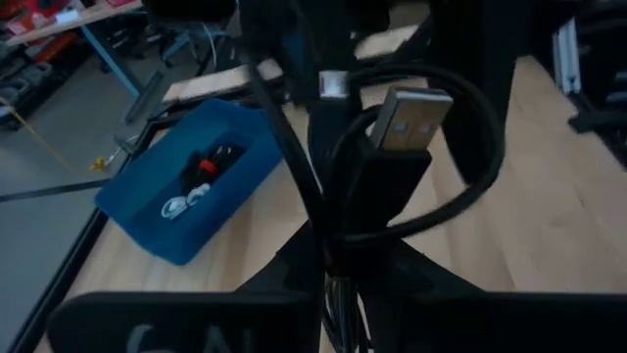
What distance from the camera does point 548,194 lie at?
356 millimetres

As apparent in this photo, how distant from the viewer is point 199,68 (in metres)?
3.054

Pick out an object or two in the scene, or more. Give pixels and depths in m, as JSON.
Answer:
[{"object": "silver plug", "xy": [409, 117], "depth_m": 0.072}]

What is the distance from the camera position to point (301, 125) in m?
0.560

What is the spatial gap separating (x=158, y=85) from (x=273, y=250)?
3.275 meters

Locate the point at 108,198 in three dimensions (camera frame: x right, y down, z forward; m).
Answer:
(-0.322, 0.029, 0.489)

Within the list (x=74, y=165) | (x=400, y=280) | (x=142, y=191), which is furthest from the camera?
(x=74, y=165)

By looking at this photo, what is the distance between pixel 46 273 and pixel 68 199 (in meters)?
0.641

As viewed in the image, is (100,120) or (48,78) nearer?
(100,120)

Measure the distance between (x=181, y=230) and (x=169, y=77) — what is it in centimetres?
320.5

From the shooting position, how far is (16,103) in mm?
3500

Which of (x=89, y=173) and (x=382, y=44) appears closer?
(x=382, y=44)

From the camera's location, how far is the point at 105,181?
2.321 metres

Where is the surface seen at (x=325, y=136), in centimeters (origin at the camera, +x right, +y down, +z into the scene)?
(0.3, -1.3, 9.4)

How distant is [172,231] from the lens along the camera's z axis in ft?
1.295

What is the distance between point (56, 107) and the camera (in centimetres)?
352.4

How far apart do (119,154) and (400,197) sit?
292.1cm

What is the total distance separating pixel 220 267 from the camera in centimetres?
41.5
